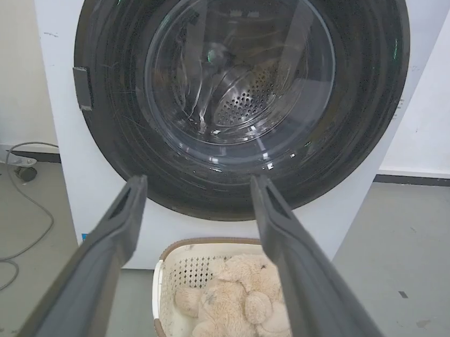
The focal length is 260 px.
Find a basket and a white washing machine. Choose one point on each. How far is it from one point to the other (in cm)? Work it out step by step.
Basket: pixel (181, 269), depth ~ 58.7 cm
White washing machine: pixel (224, 80), depth ~ 47.2 cm
Offset across the image ~ 39.3 cm
Depth offset = 58.7 - 47.2 = 11.5 cm
Straight-line distance = sqrt(offset across the image**2 + depth offset**2) = sqrt(39.3**2 + 11.5**2) = 40.9 cm
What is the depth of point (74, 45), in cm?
36.6
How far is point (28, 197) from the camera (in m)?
0.89
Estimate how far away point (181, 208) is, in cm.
50.5
